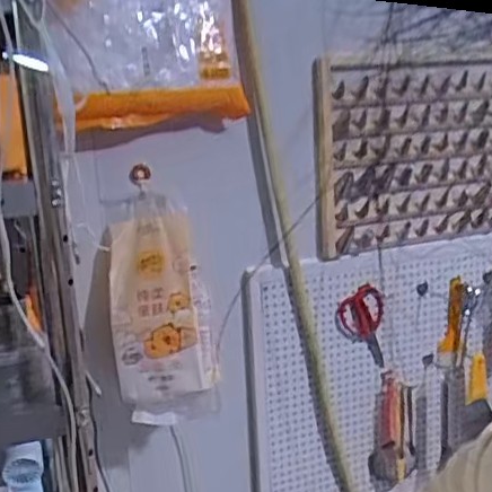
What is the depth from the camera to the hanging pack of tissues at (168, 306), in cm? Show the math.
Opposite edges: (146, 188), (173, 425)
Actual size across the view ≈ 35.3 cm
Size in pixels = sqrt((173 - 146)^2 + (425 - 188)^2) = 239 px
Focal length ≈ 710 px
Depth = focal length * actual size / size in pixels = 710 * 35.3 / 239 = 104.9 cm
